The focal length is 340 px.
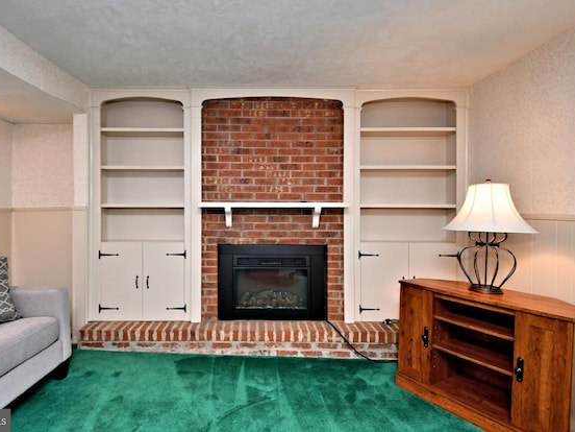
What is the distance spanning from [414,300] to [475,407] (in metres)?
0.66

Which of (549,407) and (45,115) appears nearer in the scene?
(549,407)

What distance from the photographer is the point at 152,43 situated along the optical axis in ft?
6.87

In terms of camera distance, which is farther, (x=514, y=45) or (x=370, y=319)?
(x=370, y=319)

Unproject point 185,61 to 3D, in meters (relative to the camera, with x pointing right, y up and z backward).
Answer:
(-0.72, 1.10, -2.35)

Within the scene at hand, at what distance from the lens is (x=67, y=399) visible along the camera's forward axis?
79.5 inches

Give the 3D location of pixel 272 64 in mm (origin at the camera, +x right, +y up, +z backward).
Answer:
(-113, 1097, -2421)

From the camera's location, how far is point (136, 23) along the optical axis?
187 centimetres

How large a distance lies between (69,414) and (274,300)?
1.69m

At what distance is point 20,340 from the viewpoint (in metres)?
1.85

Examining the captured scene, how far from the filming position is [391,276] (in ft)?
9.83

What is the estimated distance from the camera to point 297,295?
10.1 ft

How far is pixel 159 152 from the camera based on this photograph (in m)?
3.14

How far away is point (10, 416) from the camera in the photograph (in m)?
1.82

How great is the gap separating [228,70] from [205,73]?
19 centimetres

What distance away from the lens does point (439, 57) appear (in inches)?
93.4

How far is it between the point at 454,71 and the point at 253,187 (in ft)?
6.02

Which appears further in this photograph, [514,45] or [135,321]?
[135,321]

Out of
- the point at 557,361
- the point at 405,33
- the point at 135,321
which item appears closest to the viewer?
the point at 557,361

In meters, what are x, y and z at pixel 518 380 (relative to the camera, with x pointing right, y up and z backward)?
(1.19, -0.85, -1.78)

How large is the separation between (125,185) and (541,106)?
3310mm

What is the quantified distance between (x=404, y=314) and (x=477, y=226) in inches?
30.0

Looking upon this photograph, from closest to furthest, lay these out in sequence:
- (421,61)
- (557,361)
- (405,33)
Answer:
(557,361) → (405,33) → (421,61)
